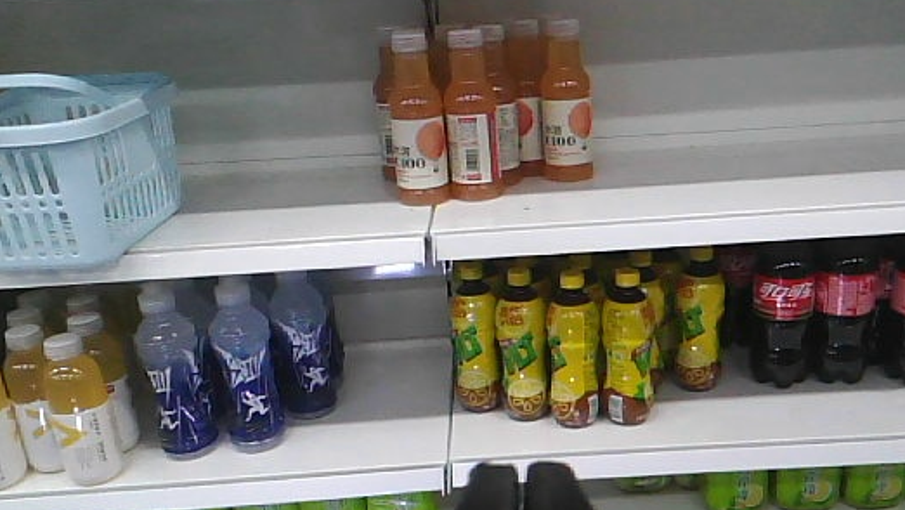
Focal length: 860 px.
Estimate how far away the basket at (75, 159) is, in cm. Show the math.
True size ≈ 18.9 cm
Edges: (75, 77), (75, 269)
Apparent size = 269 - 77 = 192 px
Depth = focal length · true size / apparent size = 860 · 18.9 / 192 = 84.7 cm
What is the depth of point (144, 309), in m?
1.037
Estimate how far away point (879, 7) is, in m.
1.190
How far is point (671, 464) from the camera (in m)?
1.056
